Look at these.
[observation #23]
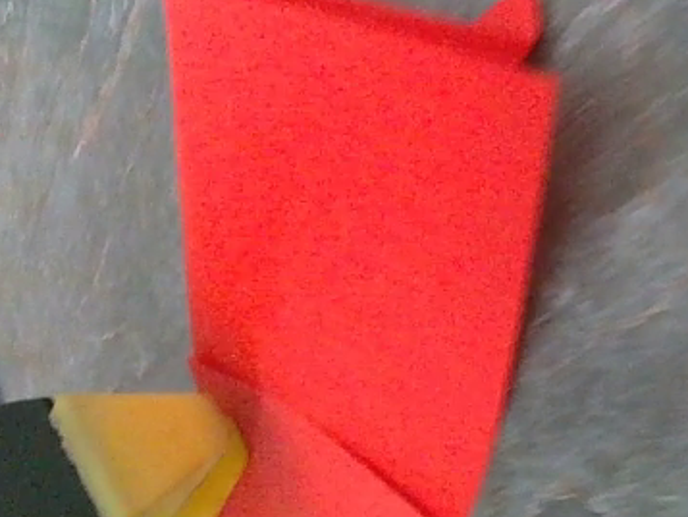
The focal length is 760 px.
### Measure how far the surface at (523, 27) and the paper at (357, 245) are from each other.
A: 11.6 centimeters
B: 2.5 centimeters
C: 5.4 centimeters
C

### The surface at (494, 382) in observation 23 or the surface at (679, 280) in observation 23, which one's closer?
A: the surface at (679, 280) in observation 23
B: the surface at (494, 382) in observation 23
A

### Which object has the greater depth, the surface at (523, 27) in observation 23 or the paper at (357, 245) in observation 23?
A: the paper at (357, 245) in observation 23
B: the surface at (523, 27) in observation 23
A

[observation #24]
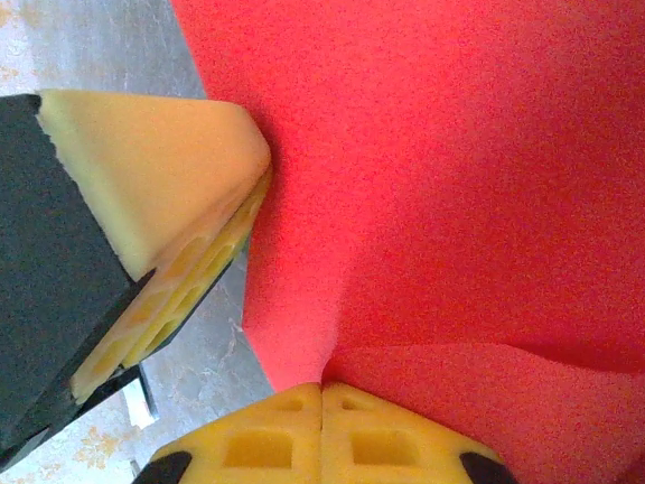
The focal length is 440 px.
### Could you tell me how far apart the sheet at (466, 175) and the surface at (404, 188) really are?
1.1 centimeters

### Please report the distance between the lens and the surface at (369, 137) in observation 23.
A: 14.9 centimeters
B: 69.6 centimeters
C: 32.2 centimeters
A

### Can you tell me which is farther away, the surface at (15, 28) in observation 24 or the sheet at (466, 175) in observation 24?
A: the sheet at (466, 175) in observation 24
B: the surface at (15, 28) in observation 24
B

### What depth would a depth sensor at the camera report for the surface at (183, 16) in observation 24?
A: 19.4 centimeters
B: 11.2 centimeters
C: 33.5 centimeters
B

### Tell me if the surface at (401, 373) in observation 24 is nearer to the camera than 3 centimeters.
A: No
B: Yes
A

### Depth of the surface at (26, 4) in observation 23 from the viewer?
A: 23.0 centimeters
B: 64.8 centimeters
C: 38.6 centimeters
C

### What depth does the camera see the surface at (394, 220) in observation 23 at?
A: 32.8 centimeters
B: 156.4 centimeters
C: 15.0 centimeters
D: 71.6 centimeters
C

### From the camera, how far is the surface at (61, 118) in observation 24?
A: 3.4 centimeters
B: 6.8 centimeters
B

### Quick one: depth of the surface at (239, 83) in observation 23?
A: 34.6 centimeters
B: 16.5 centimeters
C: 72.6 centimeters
B

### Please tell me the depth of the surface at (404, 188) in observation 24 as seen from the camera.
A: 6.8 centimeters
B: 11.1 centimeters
A

